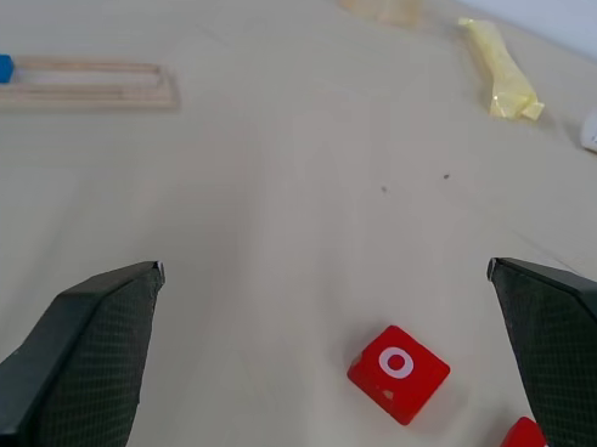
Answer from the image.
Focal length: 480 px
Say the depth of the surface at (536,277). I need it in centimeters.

8.6 centimeters.

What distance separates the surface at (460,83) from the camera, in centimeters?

42.2 centimeters.

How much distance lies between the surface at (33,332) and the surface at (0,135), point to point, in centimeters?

25.3 centimeters.

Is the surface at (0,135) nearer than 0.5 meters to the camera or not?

Yes.

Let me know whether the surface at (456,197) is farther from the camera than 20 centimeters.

Yes.

